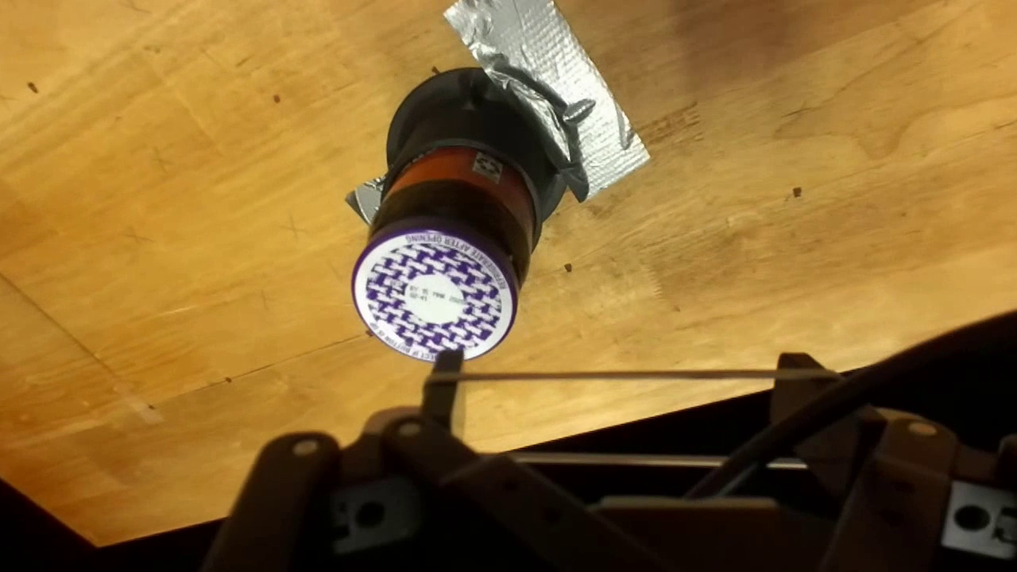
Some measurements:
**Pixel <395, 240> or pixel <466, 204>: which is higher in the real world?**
Pixel <395, 240> is higher.

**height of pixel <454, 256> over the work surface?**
It's 136 millimeters up.

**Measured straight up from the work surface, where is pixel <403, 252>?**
It's 135 millimeters up.

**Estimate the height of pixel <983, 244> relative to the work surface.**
Its height is 0 millimeters.

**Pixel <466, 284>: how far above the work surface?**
Its height is 136 millimeters.

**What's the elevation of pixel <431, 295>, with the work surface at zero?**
It's 136 millimeters up.

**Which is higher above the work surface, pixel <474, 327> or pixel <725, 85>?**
It's pixel <474, 327>.

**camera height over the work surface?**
It's 315 millimeters up.

